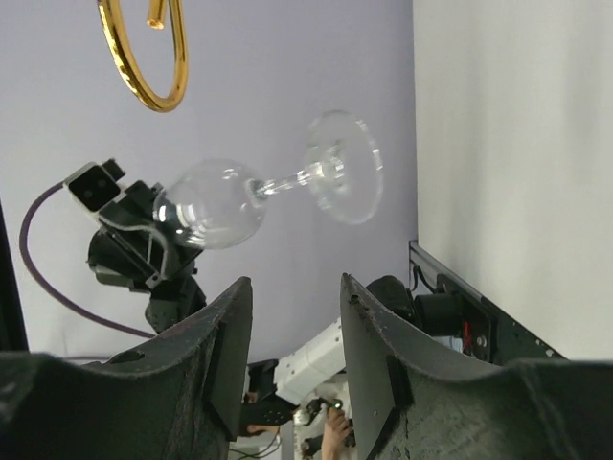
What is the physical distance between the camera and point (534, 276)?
0.363 meters

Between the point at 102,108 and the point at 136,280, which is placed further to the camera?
the point at 102,108

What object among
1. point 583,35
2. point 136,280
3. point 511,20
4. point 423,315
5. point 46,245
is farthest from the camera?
point 46,245

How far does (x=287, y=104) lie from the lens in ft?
2.600

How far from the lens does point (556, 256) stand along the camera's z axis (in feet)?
1.080

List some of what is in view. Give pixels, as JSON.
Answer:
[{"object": "glass", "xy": [259, 196]}]

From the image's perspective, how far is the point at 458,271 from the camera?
56.8 centimetres

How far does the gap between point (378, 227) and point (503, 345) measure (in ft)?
1.421

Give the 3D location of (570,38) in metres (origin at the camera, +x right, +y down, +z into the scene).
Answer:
(0.207, -0.153, 0.292)

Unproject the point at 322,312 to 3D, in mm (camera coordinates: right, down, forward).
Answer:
(37, 186, 877)

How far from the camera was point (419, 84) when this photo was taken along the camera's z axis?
700mm

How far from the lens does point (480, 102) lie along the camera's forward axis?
45.4 centimetres

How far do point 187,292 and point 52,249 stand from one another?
55.5cm

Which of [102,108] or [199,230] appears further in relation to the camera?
[102,108]

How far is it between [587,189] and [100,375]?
13.54 inches

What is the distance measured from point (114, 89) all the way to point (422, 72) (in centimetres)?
63.1

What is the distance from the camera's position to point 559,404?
32mm

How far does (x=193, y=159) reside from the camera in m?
0.817
